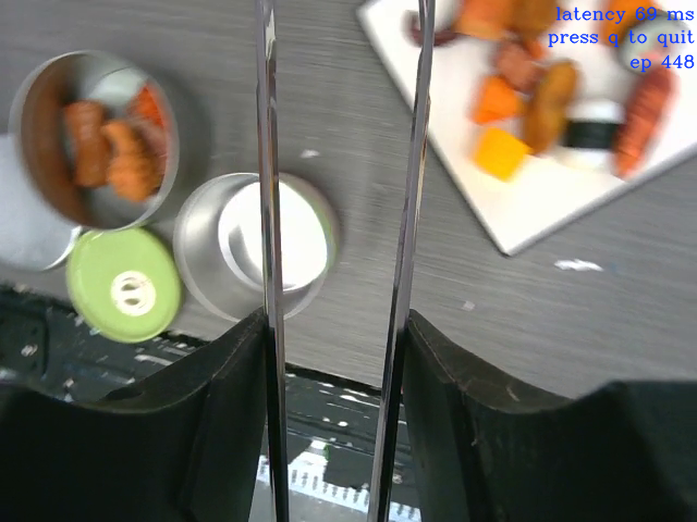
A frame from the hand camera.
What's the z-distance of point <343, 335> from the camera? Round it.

15 inches

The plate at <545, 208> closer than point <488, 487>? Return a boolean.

false

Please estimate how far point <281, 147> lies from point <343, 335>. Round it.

7 inches

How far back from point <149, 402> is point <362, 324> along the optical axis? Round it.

12 inches

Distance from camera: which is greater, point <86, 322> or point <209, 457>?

point <86, 322>

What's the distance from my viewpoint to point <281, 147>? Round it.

14 inches

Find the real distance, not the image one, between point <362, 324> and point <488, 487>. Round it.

13 inches

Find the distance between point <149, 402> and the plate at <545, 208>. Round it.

12 inches

